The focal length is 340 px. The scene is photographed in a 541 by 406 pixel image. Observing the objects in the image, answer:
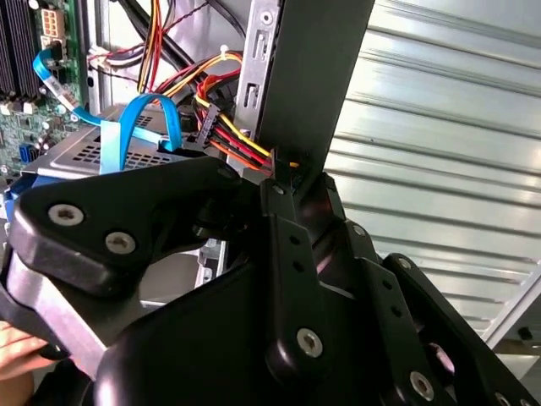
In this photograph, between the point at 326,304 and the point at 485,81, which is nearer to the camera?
the point at 326,304

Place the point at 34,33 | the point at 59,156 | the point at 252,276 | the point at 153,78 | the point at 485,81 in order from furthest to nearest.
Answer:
the point at 485,81 > the point at 34,33 > the point at 153,78 > the point at 59,156 > the point at 252,276

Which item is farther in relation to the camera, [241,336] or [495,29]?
[495,29]

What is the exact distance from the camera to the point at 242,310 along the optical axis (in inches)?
2.90

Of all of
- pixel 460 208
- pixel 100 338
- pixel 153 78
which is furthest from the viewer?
pixel 460 208

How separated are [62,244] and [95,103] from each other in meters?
0.291

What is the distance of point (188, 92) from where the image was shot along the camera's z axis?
31.0 cm

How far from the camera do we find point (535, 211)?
1.321ft

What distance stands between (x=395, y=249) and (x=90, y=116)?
1.204 feet

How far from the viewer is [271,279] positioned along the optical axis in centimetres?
7.8

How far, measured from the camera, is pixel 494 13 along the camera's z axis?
11.40 inches

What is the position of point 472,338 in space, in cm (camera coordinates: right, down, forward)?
(5.7, 3.9, 9.4)

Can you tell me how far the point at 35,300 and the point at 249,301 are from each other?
4.6 cm

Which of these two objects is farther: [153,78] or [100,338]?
[153,78]

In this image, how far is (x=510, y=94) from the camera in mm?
327

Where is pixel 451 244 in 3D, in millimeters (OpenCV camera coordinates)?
(233, 55, 425)

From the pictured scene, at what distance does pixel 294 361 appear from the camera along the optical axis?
0.060 meters

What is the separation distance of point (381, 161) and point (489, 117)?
0.374 feet

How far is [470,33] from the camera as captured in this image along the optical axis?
29.7 cm

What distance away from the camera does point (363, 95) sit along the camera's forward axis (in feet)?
1.062

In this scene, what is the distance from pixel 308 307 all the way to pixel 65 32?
12.22 inches

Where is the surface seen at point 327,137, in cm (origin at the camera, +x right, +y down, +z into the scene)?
(2.8, -3.1, 16.2)

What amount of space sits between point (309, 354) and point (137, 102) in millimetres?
142
